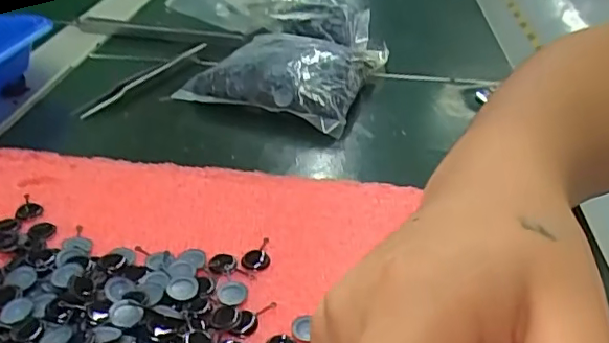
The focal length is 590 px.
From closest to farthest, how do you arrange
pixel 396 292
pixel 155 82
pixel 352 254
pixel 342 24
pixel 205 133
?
1. pixel 396 292
2. pixel 352 254
3. pixel 205 133
4. pixel 155 82
5. pixel 342 24

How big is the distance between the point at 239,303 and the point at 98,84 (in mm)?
258

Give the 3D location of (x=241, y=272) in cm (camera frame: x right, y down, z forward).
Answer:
(-2.3, 3.7, 22.0)

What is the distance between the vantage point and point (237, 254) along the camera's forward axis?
0.758ft

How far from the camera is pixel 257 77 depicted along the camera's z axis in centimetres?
34.9

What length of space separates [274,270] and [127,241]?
0.060 metres

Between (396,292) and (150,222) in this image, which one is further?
(150,222)

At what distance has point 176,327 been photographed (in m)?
0.192

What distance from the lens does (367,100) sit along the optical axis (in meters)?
0.377

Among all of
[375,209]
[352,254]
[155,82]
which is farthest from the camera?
[155,82]

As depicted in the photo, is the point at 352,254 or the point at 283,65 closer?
the point at 352,254

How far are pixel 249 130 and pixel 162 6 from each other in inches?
9.90

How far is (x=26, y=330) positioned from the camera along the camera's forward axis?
187 millimetres

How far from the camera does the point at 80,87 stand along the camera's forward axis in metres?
0.402

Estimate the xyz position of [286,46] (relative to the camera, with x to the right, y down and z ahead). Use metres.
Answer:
(-0.012, -0.080, 0.380)

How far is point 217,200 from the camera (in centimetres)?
25.9

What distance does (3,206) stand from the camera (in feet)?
0.816

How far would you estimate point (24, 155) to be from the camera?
11.15 inches

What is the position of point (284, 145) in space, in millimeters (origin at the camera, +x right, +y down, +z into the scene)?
(-11, -14, 319)

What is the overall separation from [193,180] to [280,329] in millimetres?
100

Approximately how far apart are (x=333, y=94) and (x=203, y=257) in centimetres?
14.5

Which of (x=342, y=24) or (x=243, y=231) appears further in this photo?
(x=342, y=24)

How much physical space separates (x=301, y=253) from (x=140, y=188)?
8.3 cm
